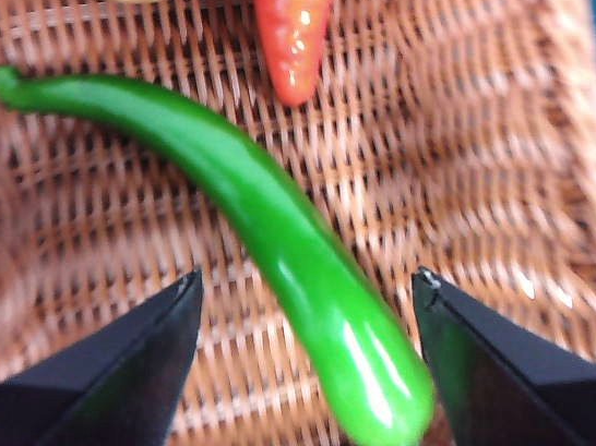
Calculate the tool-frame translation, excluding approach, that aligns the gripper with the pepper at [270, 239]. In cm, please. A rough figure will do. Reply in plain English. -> Shift it 1 cm to the left and 1 cm up.
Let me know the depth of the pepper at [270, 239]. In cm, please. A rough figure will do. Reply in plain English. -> That's 14 cm.
